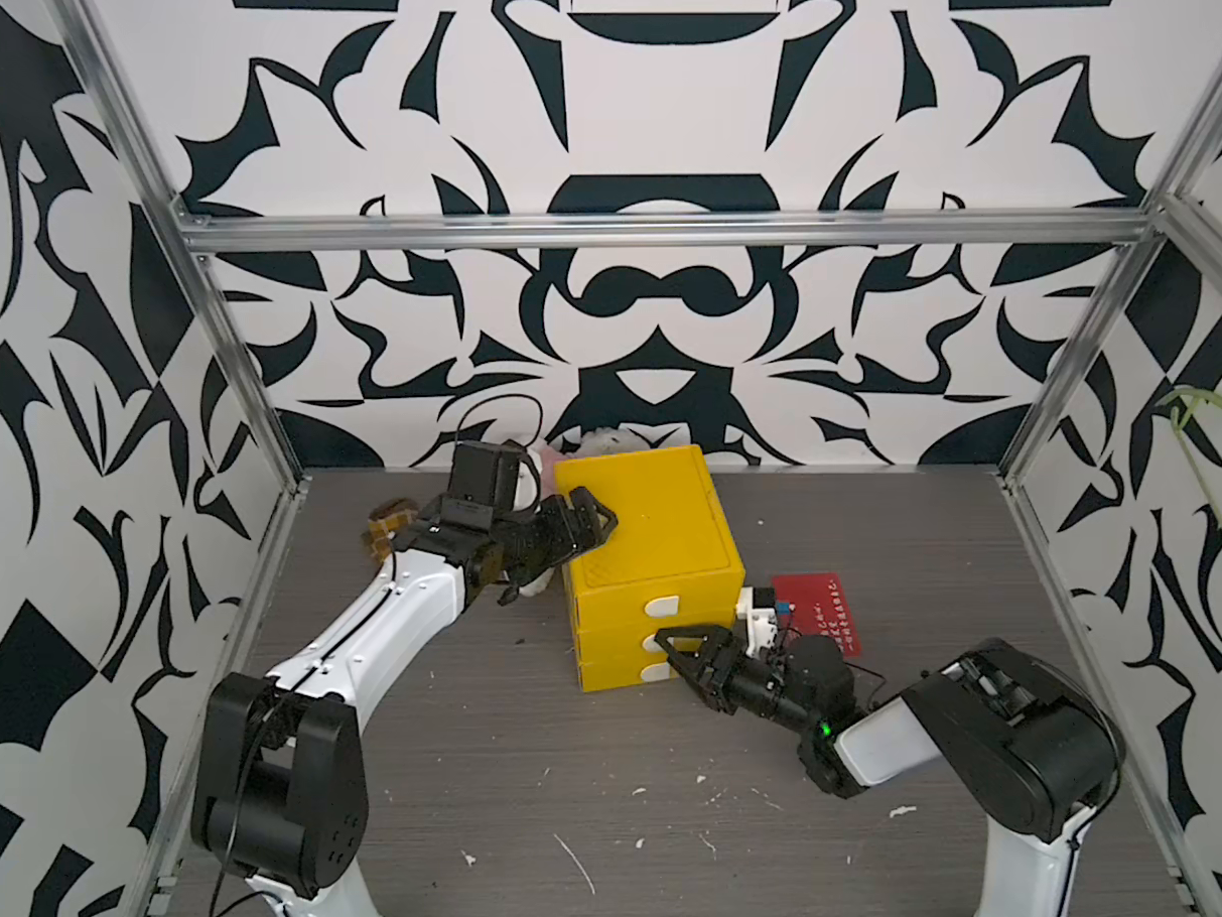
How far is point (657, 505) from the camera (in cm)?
88.5
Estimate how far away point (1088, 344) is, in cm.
106.4
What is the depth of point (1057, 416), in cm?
116.2
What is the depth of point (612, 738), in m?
0.945
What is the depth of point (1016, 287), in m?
1.034
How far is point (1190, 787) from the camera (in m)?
0.907
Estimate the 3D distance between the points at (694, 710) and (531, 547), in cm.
34.3
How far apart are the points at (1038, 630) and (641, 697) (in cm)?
56.8
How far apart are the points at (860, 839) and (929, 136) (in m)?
0.806
